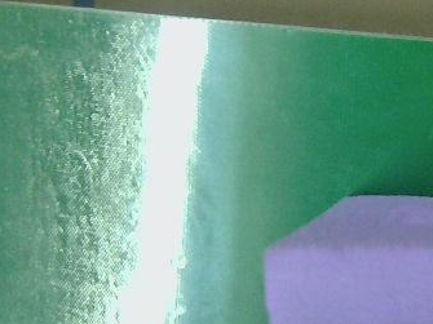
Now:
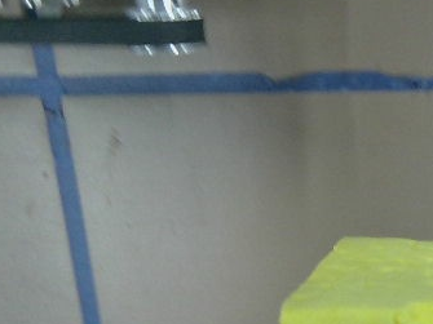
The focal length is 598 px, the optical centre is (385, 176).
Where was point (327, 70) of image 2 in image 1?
out of view
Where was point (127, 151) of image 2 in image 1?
out of view
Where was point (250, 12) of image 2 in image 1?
out of view
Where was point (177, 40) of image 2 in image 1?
out of view
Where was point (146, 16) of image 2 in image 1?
out of view
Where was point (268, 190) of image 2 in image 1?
out of view
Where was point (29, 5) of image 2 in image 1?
out of view
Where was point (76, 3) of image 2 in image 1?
out of view
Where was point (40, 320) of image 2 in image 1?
out of view
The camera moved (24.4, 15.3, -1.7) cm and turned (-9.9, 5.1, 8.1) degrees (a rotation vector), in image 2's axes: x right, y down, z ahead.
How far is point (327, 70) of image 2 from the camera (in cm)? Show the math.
Match in image 1: out of view, so can't triangulate
Estimated depth ≈ 28.0 cm
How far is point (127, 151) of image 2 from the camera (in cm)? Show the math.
Match in image 1: out of view, so can't triangulate
Estimated depth ≈ 29.8 cm
